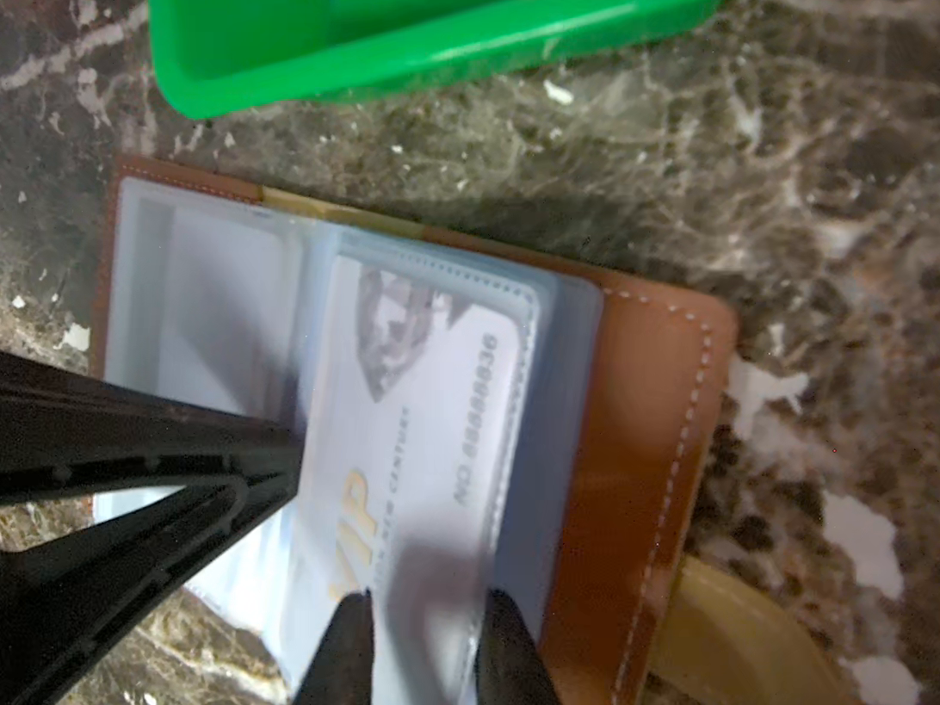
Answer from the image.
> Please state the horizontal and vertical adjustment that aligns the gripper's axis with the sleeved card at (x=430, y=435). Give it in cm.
Right by 0.3 cm and up by 2.4 cm
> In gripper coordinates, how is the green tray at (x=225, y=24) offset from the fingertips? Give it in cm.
Left by 3.3 cm, up by 8.1 cm and forward by 5.3 cm
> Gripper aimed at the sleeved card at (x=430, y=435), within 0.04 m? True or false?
True
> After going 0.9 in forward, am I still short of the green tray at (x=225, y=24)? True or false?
True
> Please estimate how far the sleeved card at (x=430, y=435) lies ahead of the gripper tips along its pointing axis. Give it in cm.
~1.4 cm
